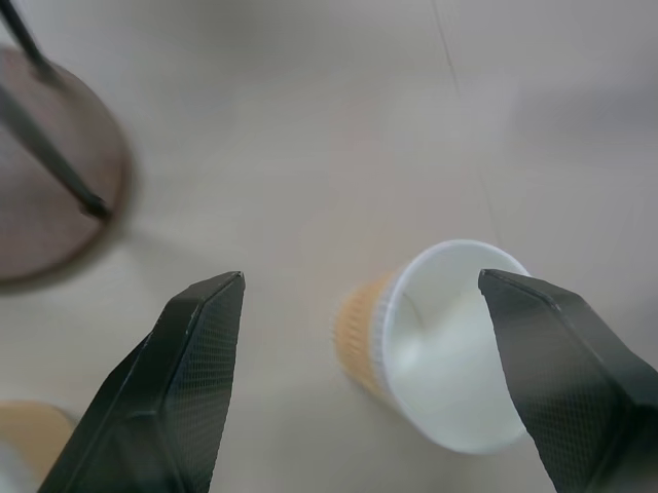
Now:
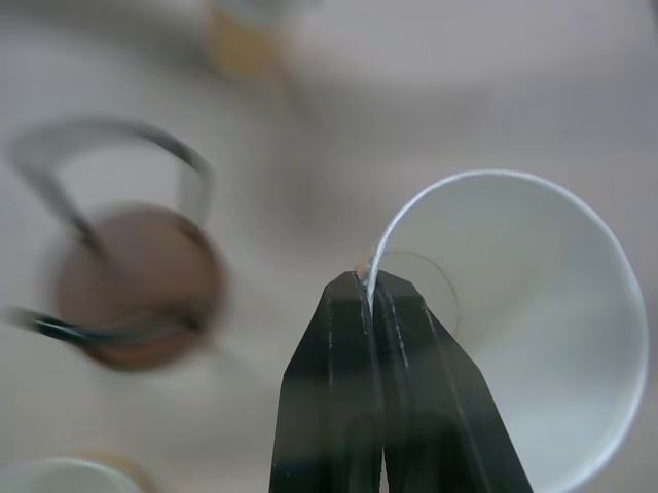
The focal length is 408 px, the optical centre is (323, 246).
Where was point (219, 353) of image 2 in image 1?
[161, 253]
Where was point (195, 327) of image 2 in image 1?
[118, 223]
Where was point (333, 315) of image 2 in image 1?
on the gripper
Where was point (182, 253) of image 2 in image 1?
[71, 124]
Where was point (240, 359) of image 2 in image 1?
[192, 256]
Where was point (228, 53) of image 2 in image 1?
out of view
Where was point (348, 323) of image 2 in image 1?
on the gripper
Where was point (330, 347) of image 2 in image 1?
on the gripper
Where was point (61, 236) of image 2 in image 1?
out of view
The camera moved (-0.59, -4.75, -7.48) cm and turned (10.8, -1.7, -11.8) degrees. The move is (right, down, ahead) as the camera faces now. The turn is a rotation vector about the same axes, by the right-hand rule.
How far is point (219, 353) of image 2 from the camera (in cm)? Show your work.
Match in image 1: (161, 253)
Lens distortion: small
Without the rotation = (161, 253) rotated by (-10.8, 1.7, 11.8) degrees = (167, 297)
Shift in y = 297 - 353 = -56 px
Pixels from centre = 297 - 246 = 51 px
Depth = (focal length * move down - pixels from centre * move ahead) / shift = (408 * (-4.75) - 51 * (-7.48)) / (-56) = (-1938 - (-381.48)) / (-56) = -1556.52 / (-56) = 27.8 cm
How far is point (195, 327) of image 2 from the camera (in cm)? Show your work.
Match in image 1: (118, 223)
Lens distortion: small
Without the rotation = (118, 223) rotated by (-10.8, 1.7, 11.8) degrees = (134, 260)
Shift in y = 260 - 327 = -67 px
Pixels from centre = 260 - 246 = 14 px
Depth = (focal length * move down - pixels from centre * move ahead) / shift = (408 * (-4.75) - 14 * (-7.48)) / (-67) = (-1938 - (-104.72)) / (-67) = -1833.28 / (-67) = 27.4 cm
